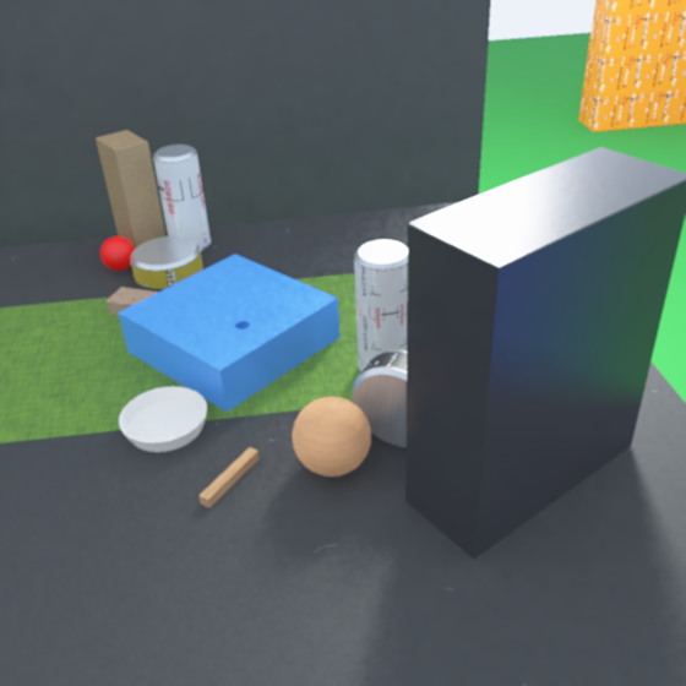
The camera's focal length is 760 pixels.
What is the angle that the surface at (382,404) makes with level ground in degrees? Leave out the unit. 90
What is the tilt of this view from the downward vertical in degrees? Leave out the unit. 55
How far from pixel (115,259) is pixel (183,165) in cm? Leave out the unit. 14
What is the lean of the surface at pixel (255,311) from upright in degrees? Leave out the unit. 90
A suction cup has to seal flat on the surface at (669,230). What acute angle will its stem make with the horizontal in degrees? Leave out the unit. 0
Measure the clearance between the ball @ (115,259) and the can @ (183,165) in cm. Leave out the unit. 5
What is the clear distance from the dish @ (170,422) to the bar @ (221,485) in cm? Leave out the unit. 5
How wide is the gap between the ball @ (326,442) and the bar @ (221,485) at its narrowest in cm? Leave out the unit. 4
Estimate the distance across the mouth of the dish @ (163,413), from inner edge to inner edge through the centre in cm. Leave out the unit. 8
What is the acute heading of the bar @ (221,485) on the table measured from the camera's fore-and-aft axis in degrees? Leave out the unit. 34
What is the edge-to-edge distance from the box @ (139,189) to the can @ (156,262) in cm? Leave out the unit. 2
